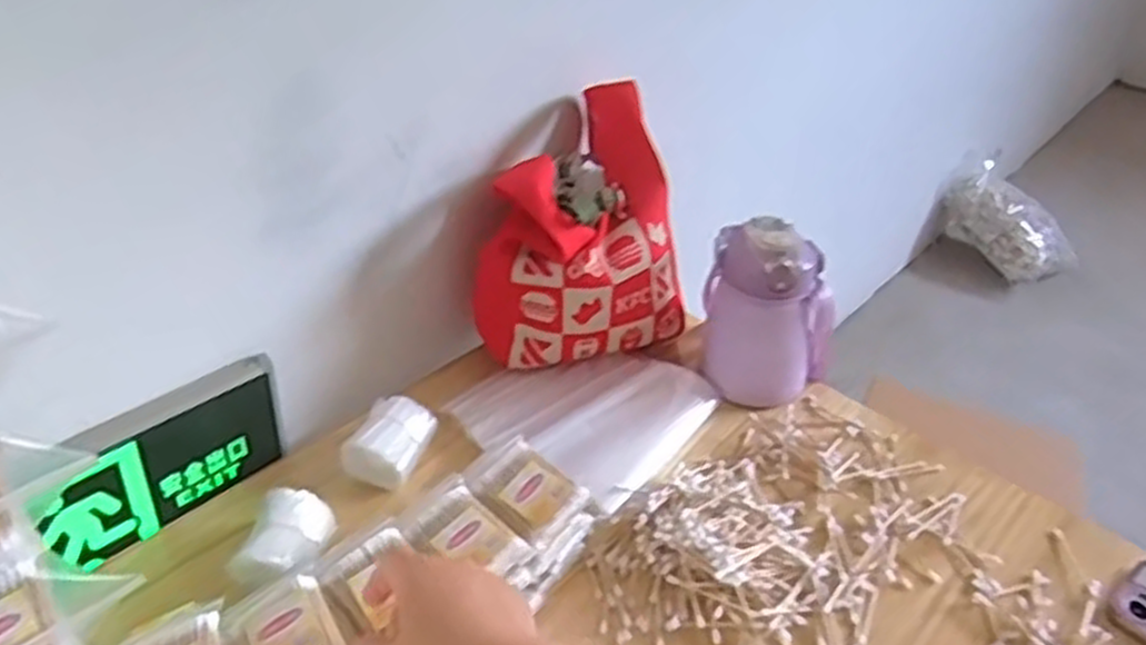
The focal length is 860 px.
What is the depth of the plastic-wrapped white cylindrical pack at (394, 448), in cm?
75.7
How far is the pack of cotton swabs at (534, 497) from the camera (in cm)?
64.5
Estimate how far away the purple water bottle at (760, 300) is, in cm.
84.8
